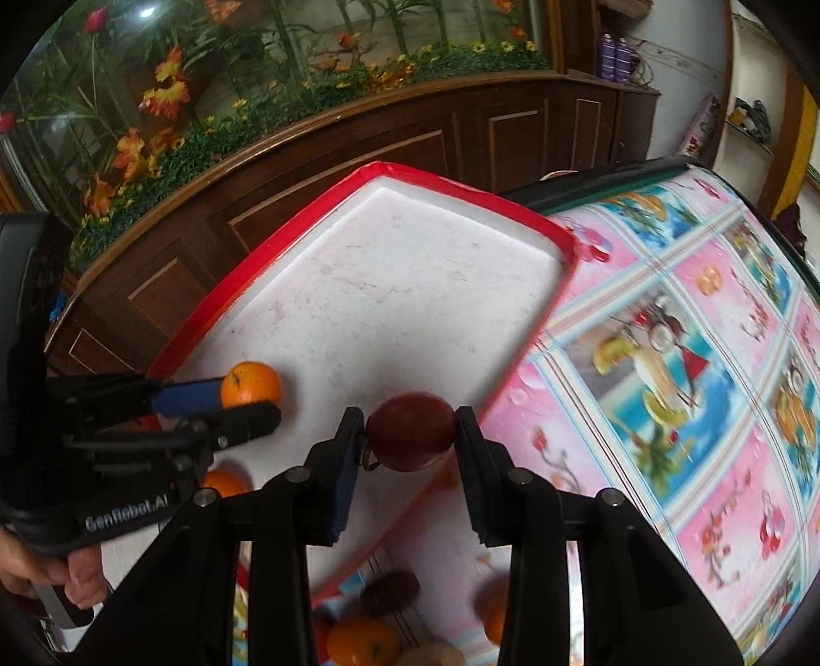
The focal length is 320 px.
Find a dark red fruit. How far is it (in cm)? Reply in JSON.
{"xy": [411, 430], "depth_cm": 10.7}
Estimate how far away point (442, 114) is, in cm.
74.2
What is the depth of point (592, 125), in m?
0.859
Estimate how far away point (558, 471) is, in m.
0.144
